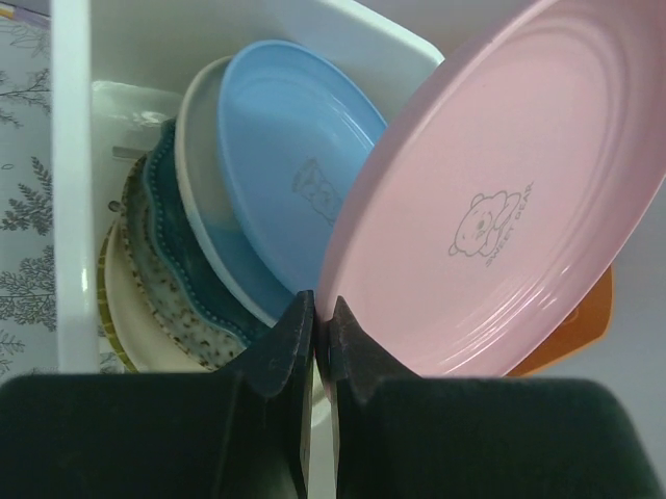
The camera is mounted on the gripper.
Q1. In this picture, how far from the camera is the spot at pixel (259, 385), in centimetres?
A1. I'd estimate 6.9 centimetres.

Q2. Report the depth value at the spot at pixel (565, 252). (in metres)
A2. The depth is 0.230 metres.

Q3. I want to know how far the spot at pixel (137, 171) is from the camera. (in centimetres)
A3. Looks like 25.4 centimetres.

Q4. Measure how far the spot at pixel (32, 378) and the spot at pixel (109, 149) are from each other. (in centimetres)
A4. The distance is about 30.0 centimetres.

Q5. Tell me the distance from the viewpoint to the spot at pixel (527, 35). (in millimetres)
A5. Close to 126 millimetres.

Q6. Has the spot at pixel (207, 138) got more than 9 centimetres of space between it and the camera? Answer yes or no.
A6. Yes.

